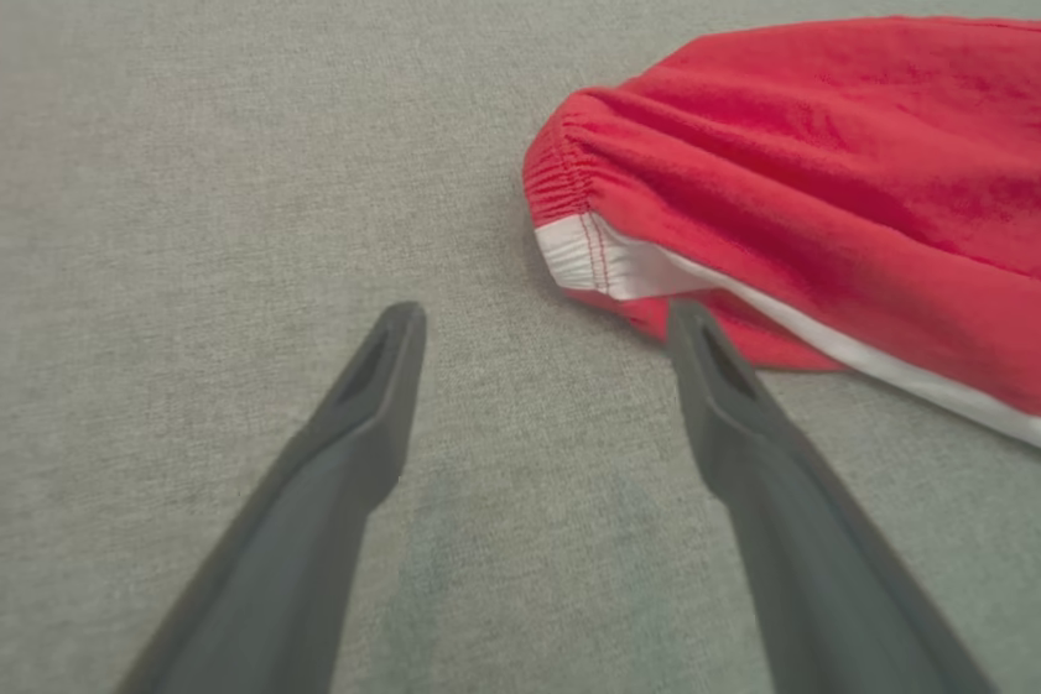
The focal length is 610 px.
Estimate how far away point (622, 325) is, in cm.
18.8
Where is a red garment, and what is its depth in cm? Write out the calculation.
Location: (983, 215)
Opposite edges: (922, 396), (1007, 21)
Size in the image = √((1007 − 922)² + (396 − 21)²) = 385 px
Actual size ≈ 11.7 cm
Depth = focal length × actual size ÷ size in the image = 610 × 11.7 ÷ 385 = 18.5 cm
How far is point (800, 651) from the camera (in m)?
0.059
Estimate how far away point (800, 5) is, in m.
0.320
